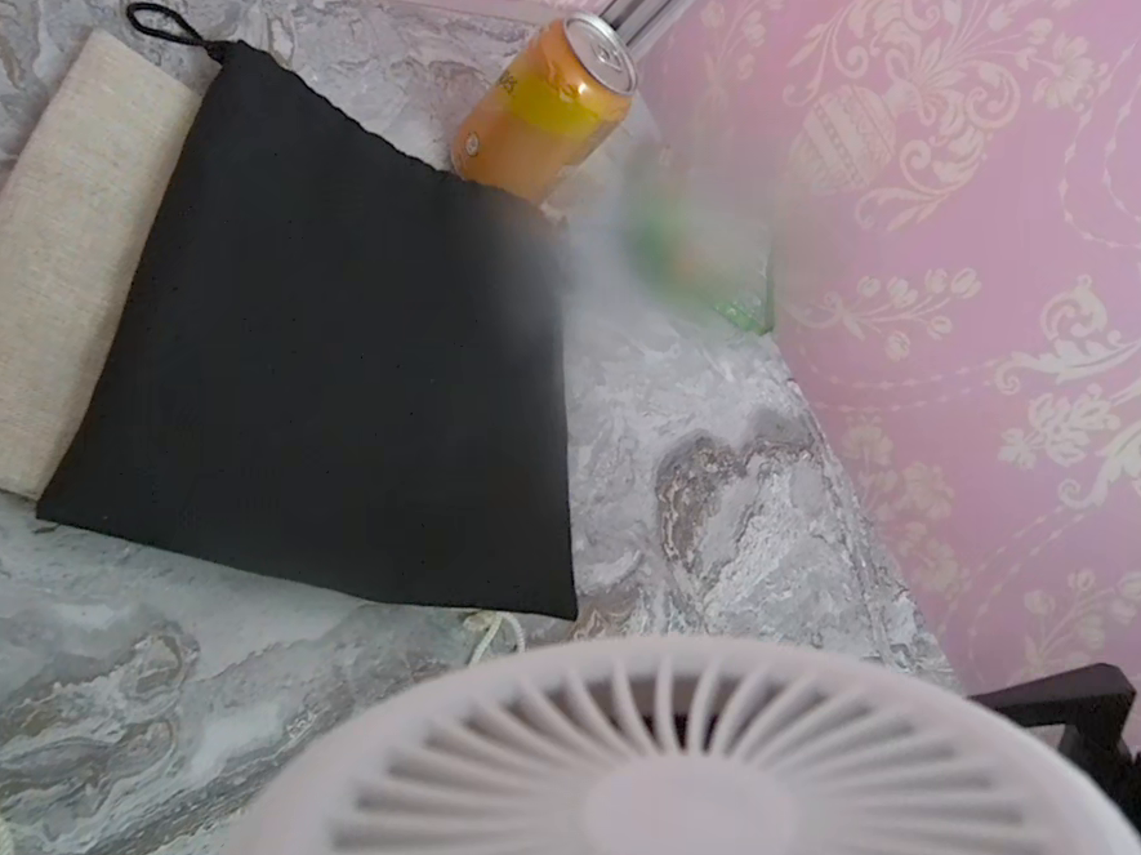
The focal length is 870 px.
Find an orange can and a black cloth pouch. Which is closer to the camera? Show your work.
Orange can: at (560, 96), depth ≈ 47.7 cm
Black cloth pouch: at (320, 428), depth ≈ 37.5 cm
Depths: 37.5 < 47.7
Closer: black cloth pouch
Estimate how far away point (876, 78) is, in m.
0.716
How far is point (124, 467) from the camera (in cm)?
31.5
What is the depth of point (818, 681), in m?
0.086
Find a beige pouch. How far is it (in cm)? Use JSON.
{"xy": [1, 374], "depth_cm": 30.7}
